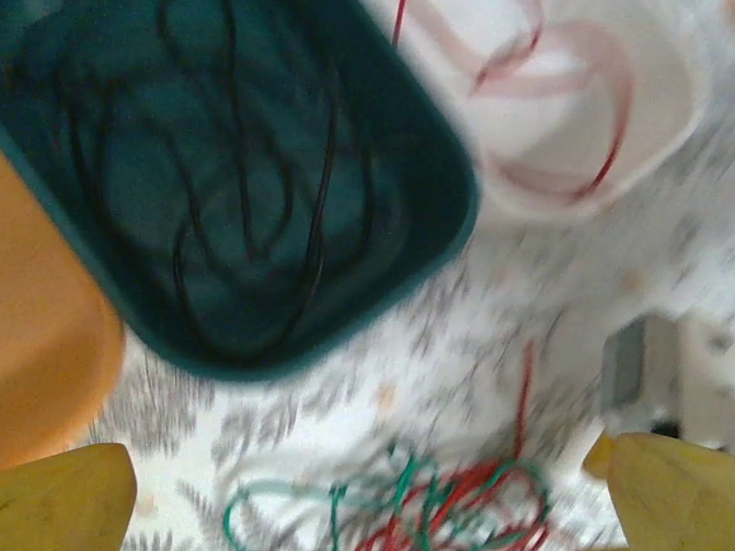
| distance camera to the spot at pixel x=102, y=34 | 0.257 metres |
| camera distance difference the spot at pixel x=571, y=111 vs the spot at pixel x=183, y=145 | 0.070 metres |
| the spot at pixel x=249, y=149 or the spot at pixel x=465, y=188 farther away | the spot at pixel x=249, y=149 |
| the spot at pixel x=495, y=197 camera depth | 0.305 metres |
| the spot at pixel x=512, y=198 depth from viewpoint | 0.315 metres |
